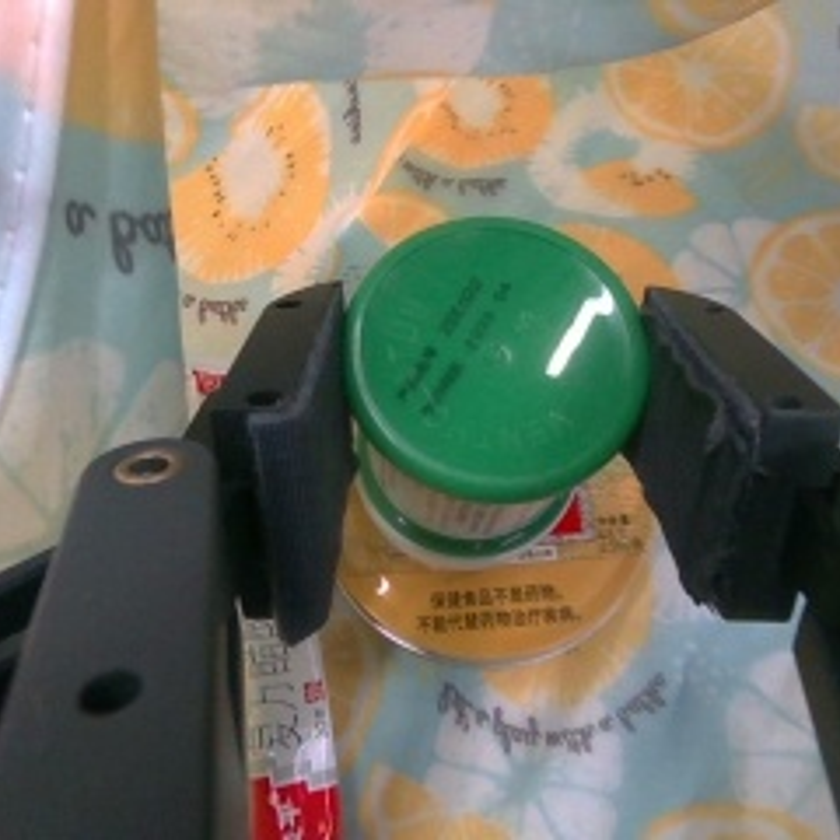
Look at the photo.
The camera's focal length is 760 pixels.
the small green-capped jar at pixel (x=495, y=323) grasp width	0.034 m
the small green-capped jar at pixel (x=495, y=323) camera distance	0.091 m
